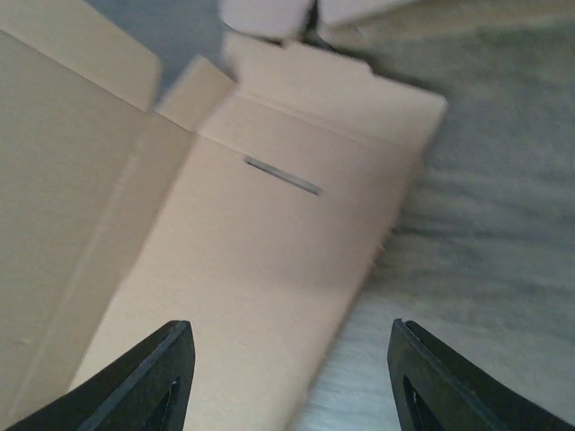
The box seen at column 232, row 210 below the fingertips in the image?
No.

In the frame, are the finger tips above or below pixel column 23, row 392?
Above.

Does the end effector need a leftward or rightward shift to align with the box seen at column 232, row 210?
Left.

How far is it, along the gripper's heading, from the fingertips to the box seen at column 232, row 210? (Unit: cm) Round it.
11 centimetres.

